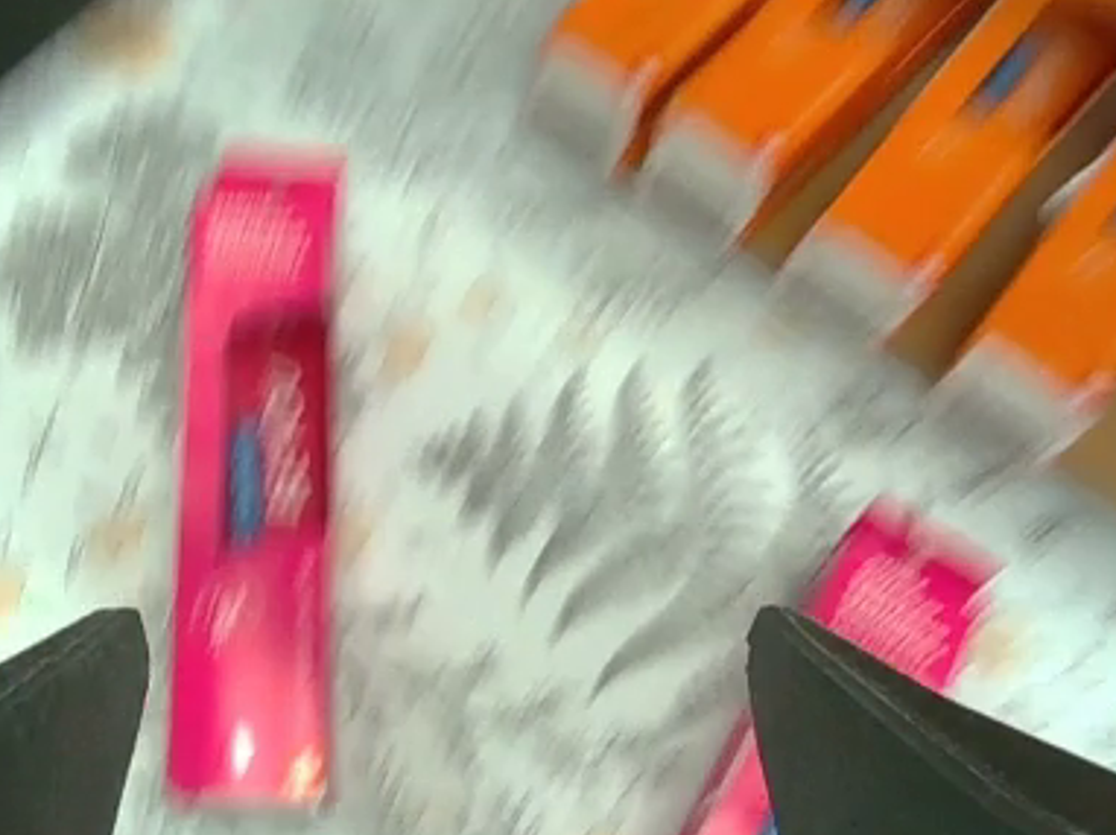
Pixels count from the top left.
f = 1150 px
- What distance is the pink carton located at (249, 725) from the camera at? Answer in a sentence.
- It's about 25.8 cm away.
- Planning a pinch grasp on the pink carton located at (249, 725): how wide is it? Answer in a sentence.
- I'd put it at 3.6 cm.
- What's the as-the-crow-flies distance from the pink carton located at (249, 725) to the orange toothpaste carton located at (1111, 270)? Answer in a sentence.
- They're about 24.8 cm apart.
